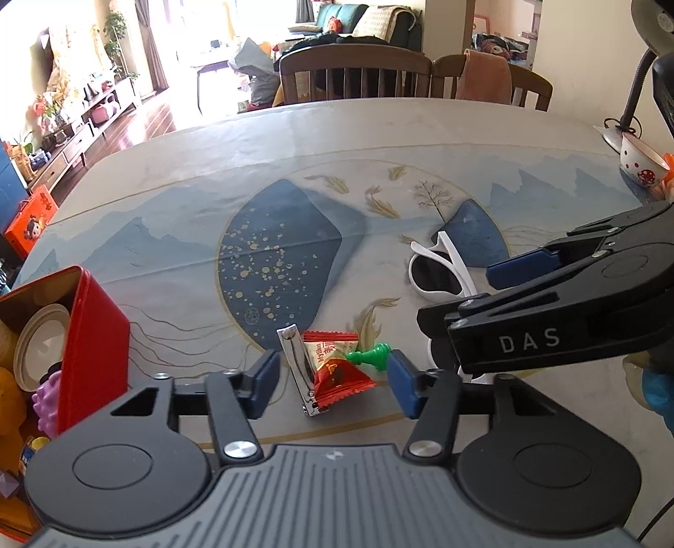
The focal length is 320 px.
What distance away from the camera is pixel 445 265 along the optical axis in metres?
0.207

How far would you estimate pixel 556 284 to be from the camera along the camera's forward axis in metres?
0.094

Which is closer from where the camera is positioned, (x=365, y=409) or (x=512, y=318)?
(x=512, y=318)

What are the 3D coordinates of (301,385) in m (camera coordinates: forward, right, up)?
(0.175, -0.018, -0.060)

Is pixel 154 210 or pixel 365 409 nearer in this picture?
pixel 365 409

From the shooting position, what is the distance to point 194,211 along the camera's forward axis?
0.939 feet

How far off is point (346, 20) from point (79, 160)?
2772mm

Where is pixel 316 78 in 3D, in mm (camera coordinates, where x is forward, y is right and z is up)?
(823, -52, 623)

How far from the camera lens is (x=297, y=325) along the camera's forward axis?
203 millimetres

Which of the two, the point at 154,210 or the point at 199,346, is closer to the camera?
the point at 199,346

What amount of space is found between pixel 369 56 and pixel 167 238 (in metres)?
0.825

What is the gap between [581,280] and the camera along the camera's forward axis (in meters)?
0.079

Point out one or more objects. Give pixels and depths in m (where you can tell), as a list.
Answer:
- red candy packet (338, 366): 0.155 m
- mushroom-patterned cup (640, 162)
- red box (92, 328): 0.152 m
- green pawn (370, 355): 0.170 m
- sunglasses (438, 273): 0.214 m
- steel nail clipper (296, 366): 0.181 m

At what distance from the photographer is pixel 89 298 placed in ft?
0.509

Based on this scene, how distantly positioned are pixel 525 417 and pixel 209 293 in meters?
0.214

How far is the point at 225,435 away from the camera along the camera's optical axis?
0.207 feet

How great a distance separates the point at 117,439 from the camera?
0.174 ft

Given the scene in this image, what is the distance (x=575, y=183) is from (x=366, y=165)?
287 mm
